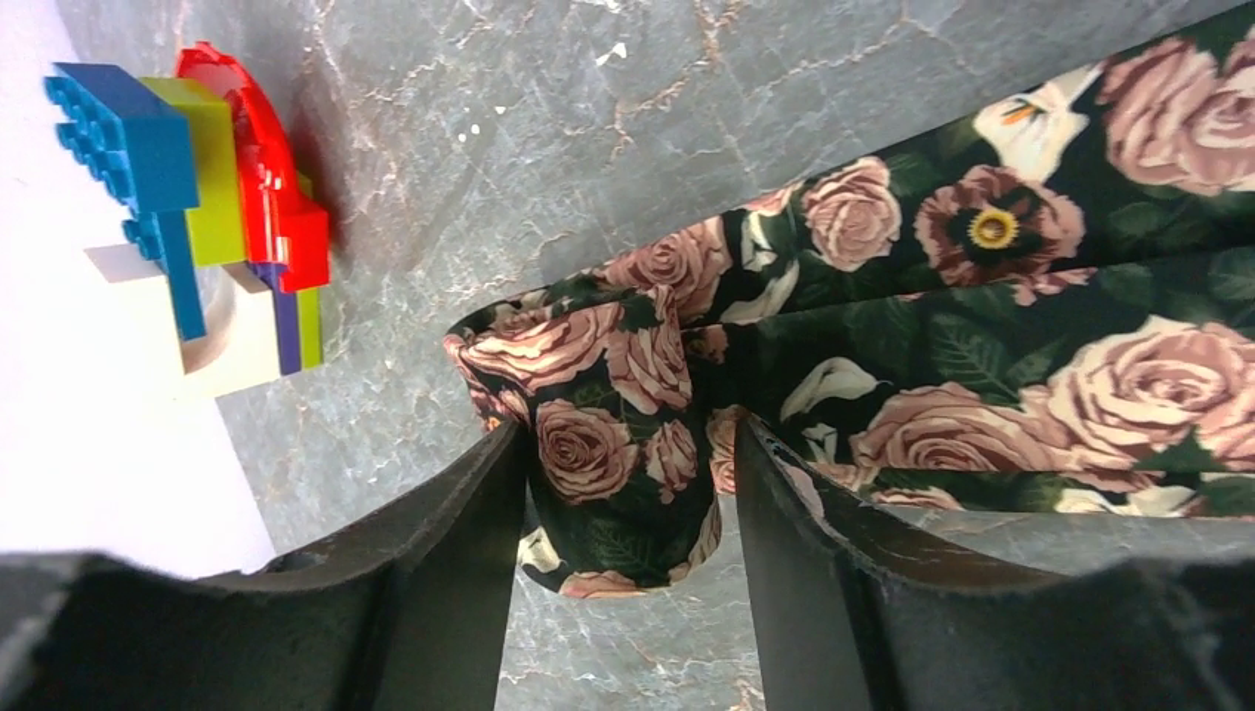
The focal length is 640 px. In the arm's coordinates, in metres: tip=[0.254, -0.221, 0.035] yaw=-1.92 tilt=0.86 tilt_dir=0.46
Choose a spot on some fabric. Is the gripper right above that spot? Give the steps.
Fabric: at (970, 310)
Where the gripper would land: (629, 437)
Gap right in the image ~ 0.065 m
Gap up in the image ~ 0.038 m
Image right, in the arm's axes = (cos(yaw), sin(yaw)) = (cos(-1.92), sin(-1.92)) = (-0.342, -0.940)
Image up, in the arm's axes = (-sin(yaw), cos(yaw)) = (0.940, -0.342)
Move = gap right * image right + gap up * image up = 0.065 * (-0.342, -0.940) + 0.038 * (0.940, -0.342) = (0.013, -0.074) m
New position = tip + move = (0.254, -0.221) + (0.013, -0.074) = (0.267, -0.295) m
Distance to move = sqrt(0.013**2 + (-0.074)**2) = 0.075 m
Lined up (within 0.02 m)? 0.075 >= 0.02, so no
